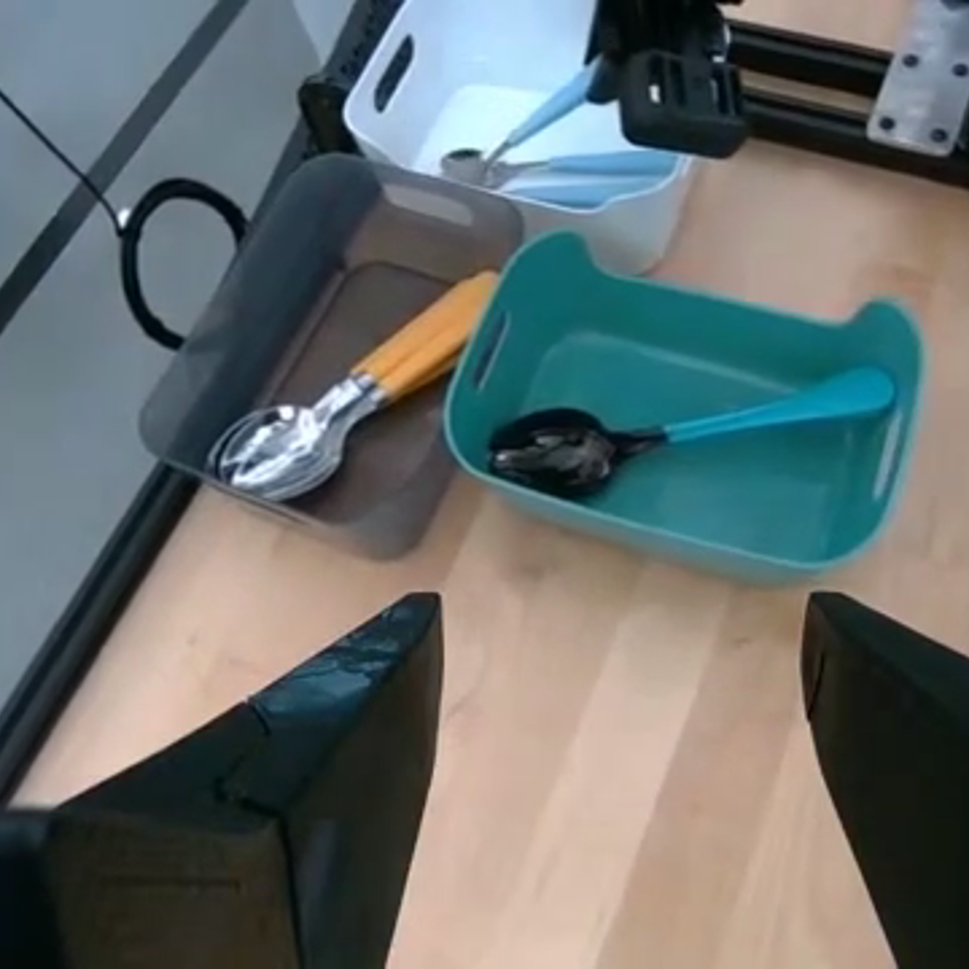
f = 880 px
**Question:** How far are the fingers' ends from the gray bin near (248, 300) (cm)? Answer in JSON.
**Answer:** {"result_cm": 42.6}

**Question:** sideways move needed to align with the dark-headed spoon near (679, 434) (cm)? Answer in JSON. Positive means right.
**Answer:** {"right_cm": 6.2}

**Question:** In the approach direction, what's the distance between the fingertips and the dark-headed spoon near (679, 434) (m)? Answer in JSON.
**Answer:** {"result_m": 0.336}

